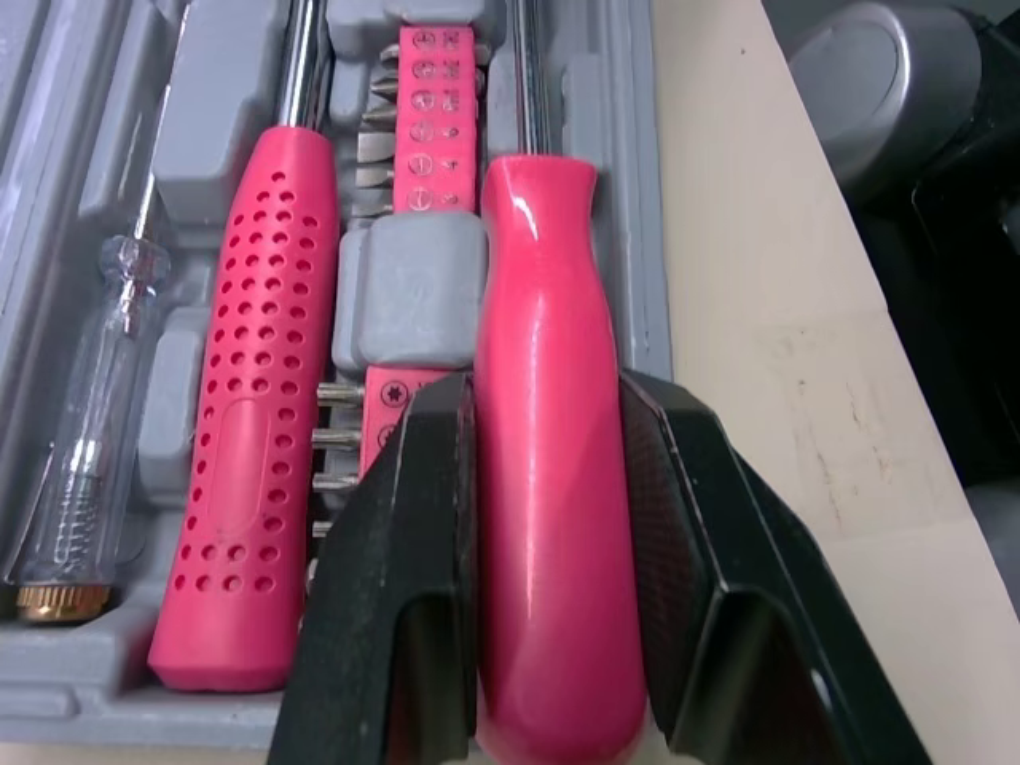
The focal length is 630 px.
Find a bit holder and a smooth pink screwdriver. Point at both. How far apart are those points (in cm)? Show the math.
Bit holder: pixel (418, 112), depth ≈ 12.0 cm
Smooth pink screwdriver: pixel (550, 480), depth ≈ 7.8 cm
Gap in the image plane ≈ 6.8 cm
Depth gap = 12.0 - 7.8 = 4.2 cm
Distance = √(gap in the image plane² + depth gap²) = √(6.8² + 4.2²) = 8.0 cm
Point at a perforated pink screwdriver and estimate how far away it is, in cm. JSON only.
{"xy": [247, 415], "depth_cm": 9.8}
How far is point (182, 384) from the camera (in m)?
0.11
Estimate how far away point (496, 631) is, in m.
0.07
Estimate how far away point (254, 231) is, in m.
0.11
